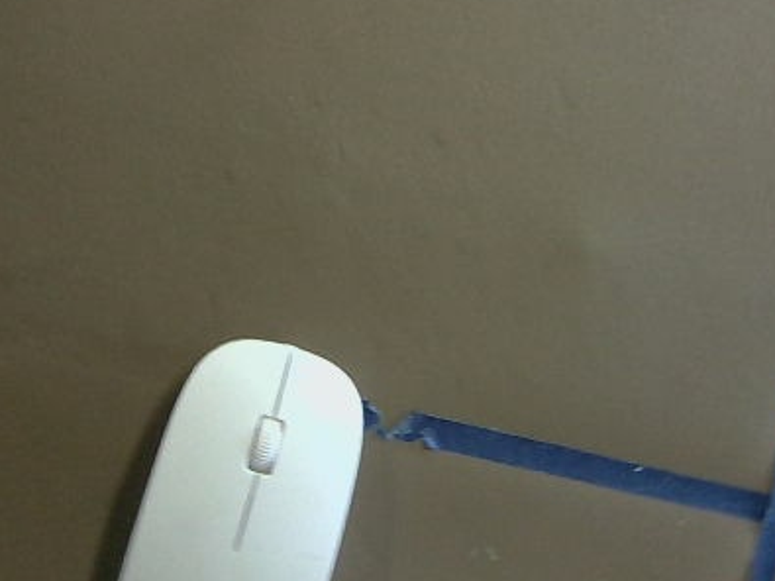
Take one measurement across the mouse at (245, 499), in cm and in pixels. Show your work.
Real size ~ 5.8 cm
Endpoints: (149, 473), (344, 526)
Size in pixels = sqrt((344 - 149)**2 + (526 - 473)**2) = 202 px
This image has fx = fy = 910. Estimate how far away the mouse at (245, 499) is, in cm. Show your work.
Distance = focal length * real size / size in pixels = 910 * 5.8 / 202 = 26.1 cm
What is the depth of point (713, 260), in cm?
30.1
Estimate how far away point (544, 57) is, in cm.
29.4
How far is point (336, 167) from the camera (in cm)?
28.5
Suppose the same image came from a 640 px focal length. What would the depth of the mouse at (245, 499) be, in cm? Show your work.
Distance = focal length * real size / size in pixels = 640 * 5.8 / 202 = 18.4 cm
